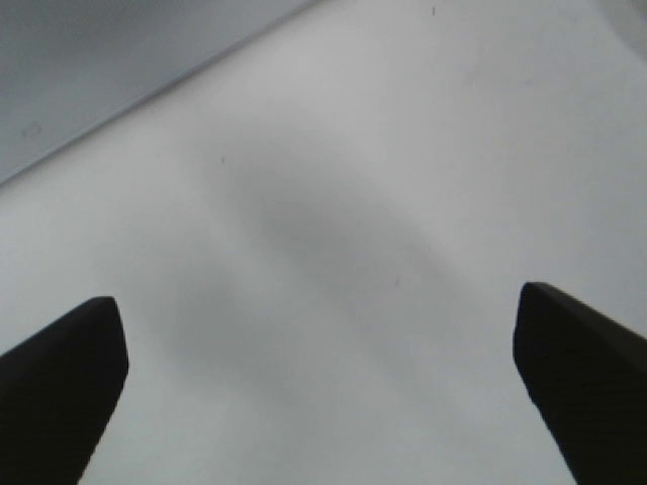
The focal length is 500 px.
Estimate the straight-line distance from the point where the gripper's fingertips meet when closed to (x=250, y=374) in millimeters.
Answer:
148

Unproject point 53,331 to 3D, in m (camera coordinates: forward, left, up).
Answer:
(0.098, 0.052, -0.022)

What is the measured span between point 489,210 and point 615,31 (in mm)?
146

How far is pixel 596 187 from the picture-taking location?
0.971ft

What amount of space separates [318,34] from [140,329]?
0.20 meters

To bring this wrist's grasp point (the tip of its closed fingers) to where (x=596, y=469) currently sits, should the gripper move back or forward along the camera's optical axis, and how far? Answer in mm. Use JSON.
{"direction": "back", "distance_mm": 27}

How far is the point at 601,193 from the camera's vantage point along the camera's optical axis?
29.5 centimetres

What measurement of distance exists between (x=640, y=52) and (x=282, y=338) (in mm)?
282

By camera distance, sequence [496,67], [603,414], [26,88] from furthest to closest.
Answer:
[496,67] → [26,88] → [603,414]

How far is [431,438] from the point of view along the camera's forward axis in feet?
0.84

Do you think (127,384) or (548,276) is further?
(548,276)

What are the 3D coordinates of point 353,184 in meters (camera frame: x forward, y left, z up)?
(0.286, -0.018, 0.021)

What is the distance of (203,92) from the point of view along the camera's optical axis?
0.960ft

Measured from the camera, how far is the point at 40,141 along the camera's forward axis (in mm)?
257

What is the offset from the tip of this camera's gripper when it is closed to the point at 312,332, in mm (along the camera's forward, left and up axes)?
(143, 5, -28)

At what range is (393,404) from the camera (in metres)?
0.26

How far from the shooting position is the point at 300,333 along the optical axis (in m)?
0.26

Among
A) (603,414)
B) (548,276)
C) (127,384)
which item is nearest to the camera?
(603,414)

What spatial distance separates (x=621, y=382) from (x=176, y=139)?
0.819 feet

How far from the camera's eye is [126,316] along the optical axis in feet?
0.84

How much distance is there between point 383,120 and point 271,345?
0.473ft

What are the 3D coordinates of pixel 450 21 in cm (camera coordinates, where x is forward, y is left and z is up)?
(31.8, -8.1, 12.6)

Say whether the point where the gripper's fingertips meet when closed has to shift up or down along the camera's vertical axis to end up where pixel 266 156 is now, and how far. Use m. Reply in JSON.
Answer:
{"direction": "up", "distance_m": 0.069}

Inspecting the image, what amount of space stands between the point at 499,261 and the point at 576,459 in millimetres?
188

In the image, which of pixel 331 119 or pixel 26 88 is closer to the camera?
pixel 26 88

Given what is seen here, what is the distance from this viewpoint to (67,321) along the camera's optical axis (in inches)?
4.00

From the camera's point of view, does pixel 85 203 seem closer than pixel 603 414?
No
